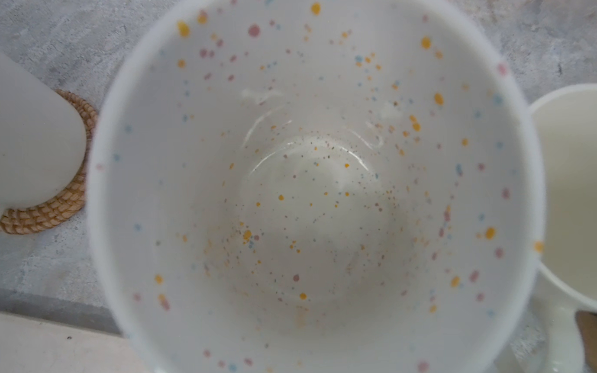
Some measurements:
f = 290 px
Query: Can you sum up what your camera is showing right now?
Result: I'm looking down into a white cup with colorful speckles, with a white object by a woven rope-like piece on the left and part of another white vessel on the right, all on a mottled grey surface.
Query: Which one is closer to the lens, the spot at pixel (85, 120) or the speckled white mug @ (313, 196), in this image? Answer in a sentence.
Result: Of the spot at pixel (85, 120) and the speckled white mug @ (313, 196), the camera is closer to the speckled white mug @ (313, 196).
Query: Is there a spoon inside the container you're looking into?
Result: No, there's no spoon in it.
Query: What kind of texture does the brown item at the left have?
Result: Woven, rope-like coils
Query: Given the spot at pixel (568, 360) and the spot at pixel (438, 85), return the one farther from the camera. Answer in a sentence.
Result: For the spot at pixel (568, 360) versus the spot at pixel (438, 85), the deeper object is the spot at pixel (568, 360).
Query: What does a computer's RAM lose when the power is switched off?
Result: The data stored in it
